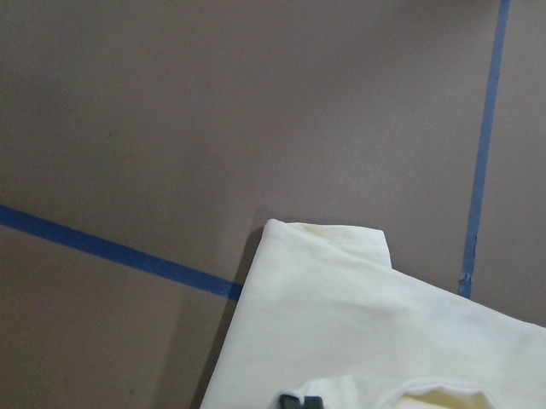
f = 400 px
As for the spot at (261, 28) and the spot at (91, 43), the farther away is the spot at (261, 28).
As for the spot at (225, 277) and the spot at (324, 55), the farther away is the spot at (324, 55).
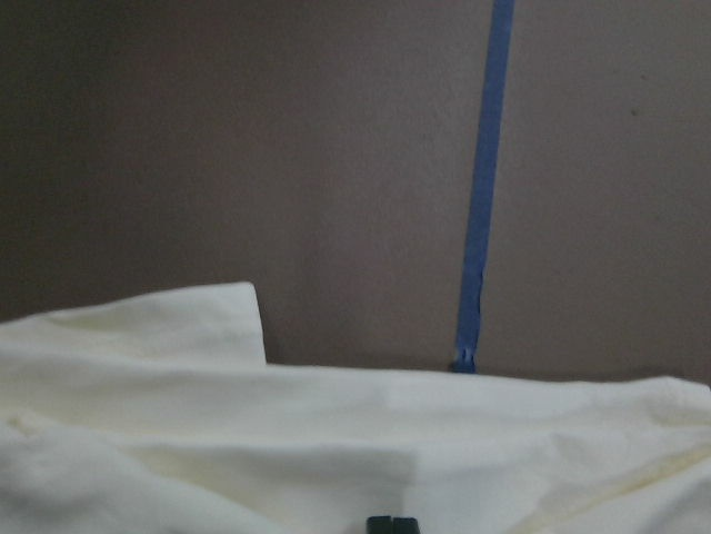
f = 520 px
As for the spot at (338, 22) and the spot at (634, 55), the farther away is the spot at (634, 55).
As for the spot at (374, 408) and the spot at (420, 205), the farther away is the spot at (420, 205).
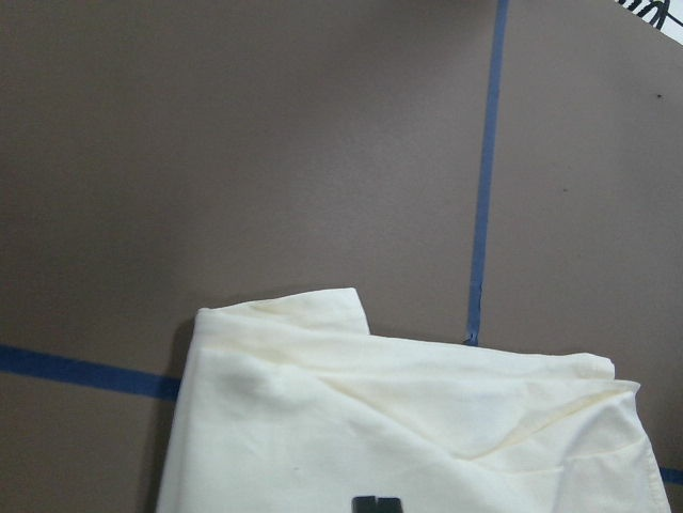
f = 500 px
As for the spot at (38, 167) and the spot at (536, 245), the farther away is the spot at (536, 245).
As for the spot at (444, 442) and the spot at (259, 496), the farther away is the spot at (444, 442).
